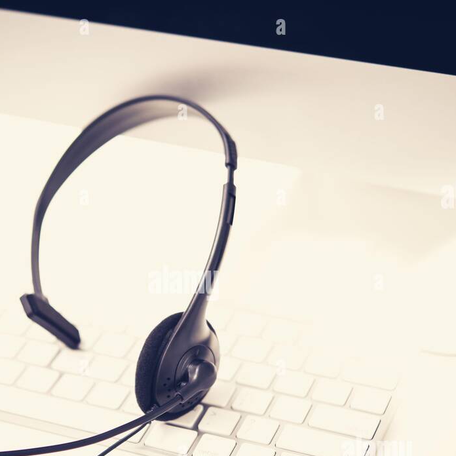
I'd like the distance from the camera to the headset headband. Round it. Reply in plain English.

I'd estimate 69 cm.

I'd like the distance from the camera to the white keyboard key @ (41, 406). Round it. Reply in plain English.

I'd estimate 61 cm.

I'd like the distance from the camera to the white computer keyboard. Round it. Reply in plain English.

I'd estimate 62 cm.

I'd like the distance from the camera to the black headset. Round it. Reply in plain English.

I'd estimate 59 cm.

I'd like the distance from the camera to the surface at (103, 31). Round it. Reply in plain English.

I'd estimate 67 cm.

